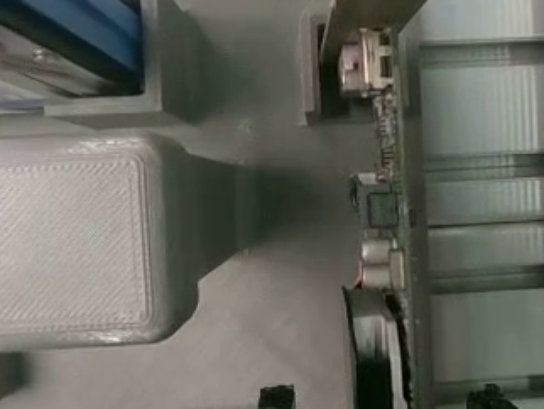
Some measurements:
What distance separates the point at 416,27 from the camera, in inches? ~9.0 inches
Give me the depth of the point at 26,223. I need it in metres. ~0.090 metres
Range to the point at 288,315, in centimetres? ~23.1 centimetres
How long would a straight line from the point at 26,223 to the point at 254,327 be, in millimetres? ~149 millimetres
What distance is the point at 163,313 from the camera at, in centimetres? ~9.1 centimetres
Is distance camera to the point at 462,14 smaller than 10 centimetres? no
